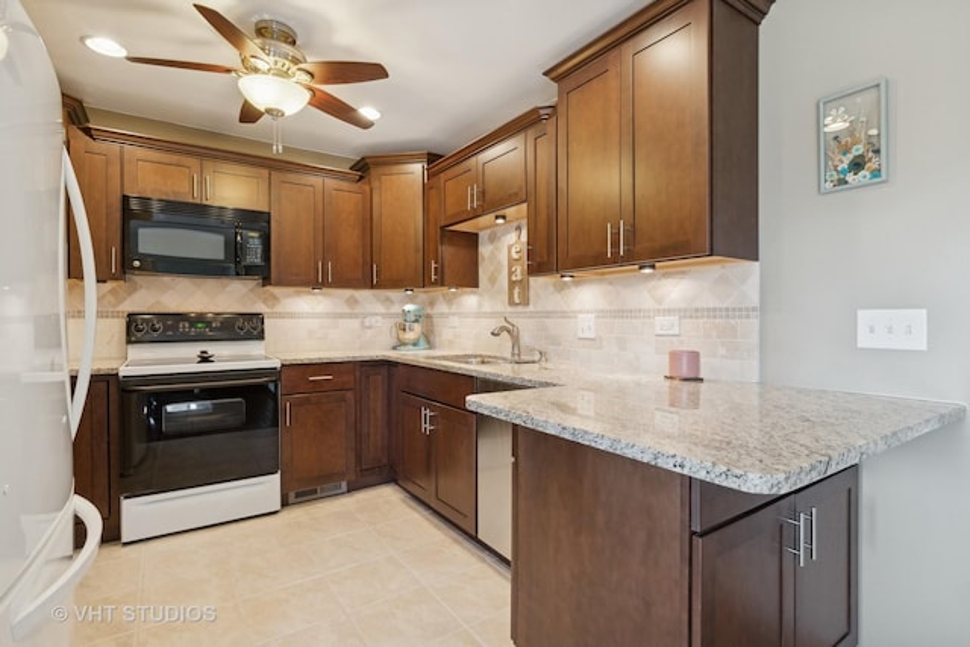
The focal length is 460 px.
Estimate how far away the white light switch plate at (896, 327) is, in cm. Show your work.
Edge pixels: (856, 330), (927, 331)
True span ≈ 21.6 cm
Apparent span = √((927 − 856)² + (331 − 330)²) = 71 px
Depth = focal length × true span / apparent span = 460 × 21.6 / 71 = 139.9 cm
